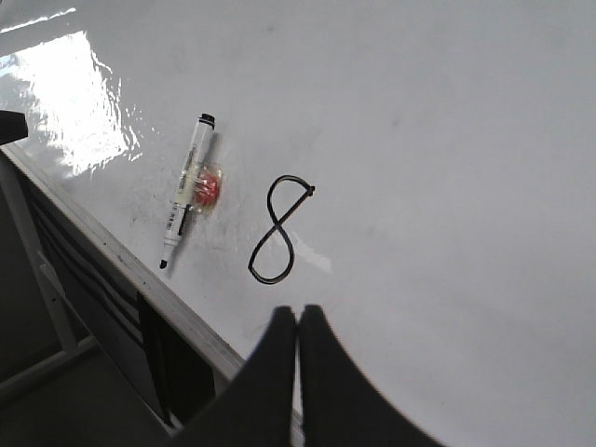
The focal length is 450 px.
the surface at <164, 168> depth from viewpoint (inches): 17.4
depth reading for the surface at <150, 291> (inches): 15.9
the surface at <431, 72> distance to camera (inches): 12.4
closer to camera (the surface at <36, 270> vs the surface at <253, 127>): surface at <253, 127>
point-to-point distance the surface at <431, 72>–the surface at <14, 277> (inches): 44.7
